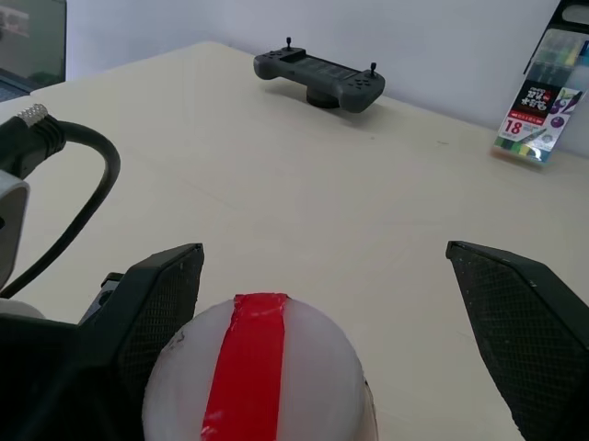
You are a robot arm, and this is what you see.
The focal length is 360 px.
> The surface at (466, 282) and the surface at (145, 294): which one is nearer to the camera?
the surface at (145, 294)
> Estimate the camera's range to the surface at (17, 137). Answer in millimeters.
100mm
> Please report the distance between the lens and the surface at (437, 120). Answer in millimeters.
578mm
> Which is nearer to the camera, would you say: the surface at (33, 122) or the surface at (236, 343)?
the surface at (236, 343)
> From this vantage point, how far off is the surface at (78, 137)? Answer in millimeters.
126mm
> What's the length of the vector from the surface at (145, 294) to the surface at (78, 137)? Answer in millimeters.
86mm
